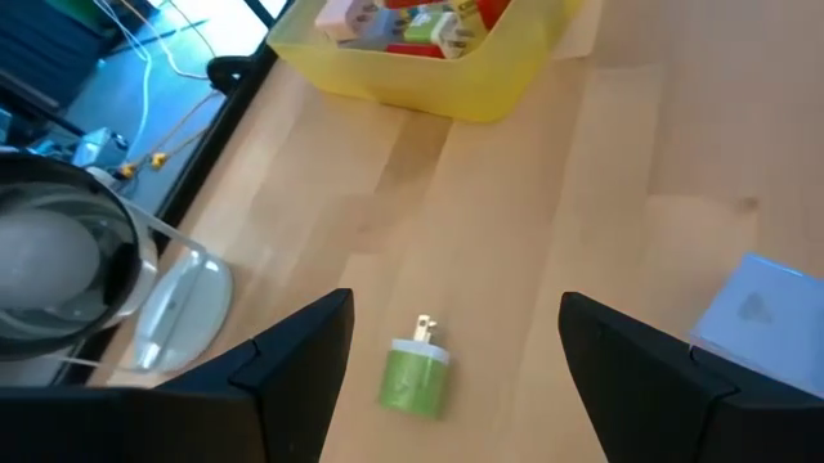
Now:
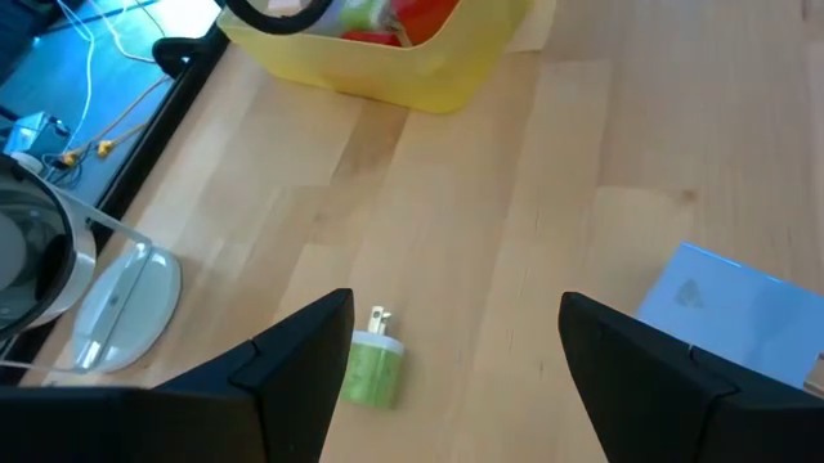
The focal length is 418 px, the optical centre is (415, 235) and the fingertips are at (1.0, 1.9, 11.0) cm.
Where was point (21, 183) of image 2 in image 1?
[95, 195]
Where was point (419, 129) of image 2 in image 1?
[462, 138]
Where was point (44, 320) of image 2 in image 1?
[111, 323]
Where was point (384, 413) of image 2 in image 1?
[430, 422]
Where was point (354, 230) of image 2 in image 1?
[398, 240]
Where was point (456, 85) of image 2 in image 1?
[499, 94]
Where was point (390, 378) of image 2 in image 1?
[436, 387]
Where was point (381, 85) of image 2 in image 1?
[424, 96]
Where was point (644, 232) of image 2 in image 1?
[701, 242]
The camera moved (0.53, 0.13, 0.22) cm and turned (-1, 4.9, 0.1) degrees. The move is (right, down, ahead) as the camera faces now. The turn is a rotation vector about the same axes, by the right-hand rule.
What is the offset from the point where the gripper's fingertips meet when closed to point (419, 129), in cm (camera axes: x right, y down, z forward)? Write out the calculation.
In image 1: (462, 138)
Lens distortion: small
With the camera's turn undone = (462, 138) rotated by (1, -4.9, -0.1) degrees = (426, 131)
Shift in x = 426 - 419 = 7 px, too small to triangulate
Depth by eye ≈ 31.5 cm
Right of the camera ≈ 0.2 cm
Down from the camera ≈ -8.1 cm
From the fingertips = (right, down, depth) - fingertips = (0.2, -8.1, 31.5) - (1.0, 1.9, 11.0) = (-0.8, -10.0, 20.5) cm
Between the fingers? no
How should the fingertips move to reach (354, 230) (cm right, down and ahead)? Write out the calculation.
In image 1: (398, 240)
Lens distortion: small
With the camera's turn undone = (398, 240) rotated by (1, -4.9, -0.1) degrees = (362, 233)
Shift in x = 362 - 354 = 8 px, too small to triangulate
Depth by eye ≈ 29.2 cm
Right of the camera = (x - centre x) × depth / focal length = (354 - 415) × 29.2 / 418 = -4.3 cm
Down from the camera = (y - centre y) × depth / focal length = (230 - 235) × 29.2 / 418 = -0.3 cm
From the fingertips = (right, down, depth) - fingertips = (-4.3, -0.3, 29.2) - (1.0, 1.9, 11.0) = (-5.3, -2.2, 18.2) cm
Between the fingers? no
